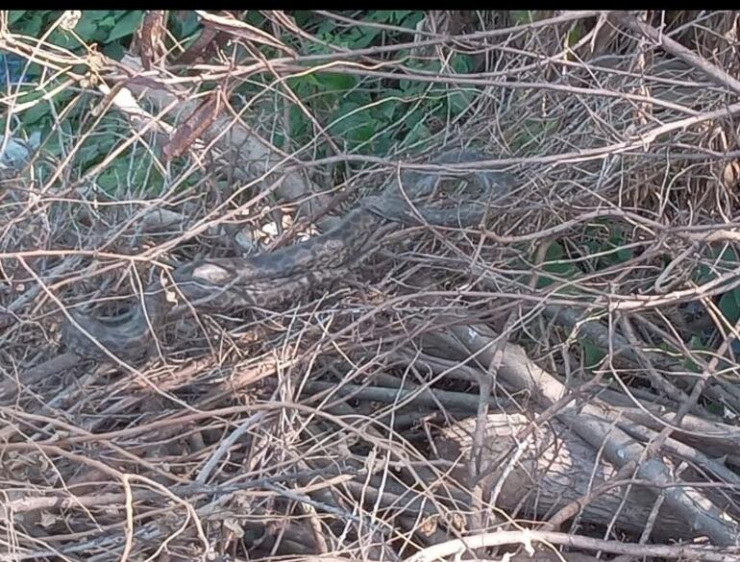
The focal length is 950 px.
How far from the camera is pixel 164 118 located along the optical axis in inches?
123

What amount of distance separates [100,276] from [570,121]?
1.43 m

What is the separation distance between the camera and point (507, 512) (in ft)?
7.41

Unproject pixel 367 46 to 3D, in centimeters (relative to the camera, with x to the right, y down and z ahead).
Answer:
(-1, -96, 389)

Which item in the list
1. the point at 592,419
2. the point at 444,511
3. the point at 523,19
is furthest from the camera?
the point at 523,19

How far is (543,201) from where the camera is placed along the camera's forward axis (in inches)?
99.4

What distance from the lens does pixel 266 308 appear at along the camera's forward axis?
244cm

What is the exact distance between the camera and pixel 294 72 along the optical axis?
7.36 ft

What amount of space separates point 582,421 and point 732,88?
2.69 feet

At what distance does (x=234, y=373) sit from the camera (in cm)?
225

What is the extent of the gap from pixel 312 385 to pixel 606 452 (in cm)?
75

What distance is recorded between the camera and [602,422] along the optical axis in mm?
2238

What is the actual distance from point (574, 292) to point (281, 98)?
1.47 meters

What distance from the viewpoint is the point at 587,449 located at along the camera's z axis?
228 cm

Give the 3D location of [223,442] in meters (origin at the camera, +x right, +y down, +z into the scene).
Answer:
(-0.31, 0.34, 2.03)

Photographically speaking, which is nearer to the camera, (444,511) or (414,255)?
(444,511)

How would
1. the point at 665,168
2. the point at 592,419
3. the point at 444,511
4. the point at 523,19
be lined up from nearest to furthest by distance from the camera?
the point at 444,511, the point at 592,419, the point at 665,168, the point at 523,19

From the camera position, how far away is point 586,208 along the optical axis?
2.40 meters

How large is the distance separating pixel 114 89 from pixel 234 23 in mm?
366

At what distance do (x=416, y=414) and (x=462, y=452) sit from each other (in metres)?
0.21

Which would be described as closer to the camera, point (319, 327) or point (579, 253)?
point (319, 327)

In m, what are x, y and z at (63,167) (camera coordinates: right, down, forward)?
(-0.74, -0.27, 2.30)

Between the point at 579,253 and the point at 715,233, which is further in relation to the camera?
the point at 579,253
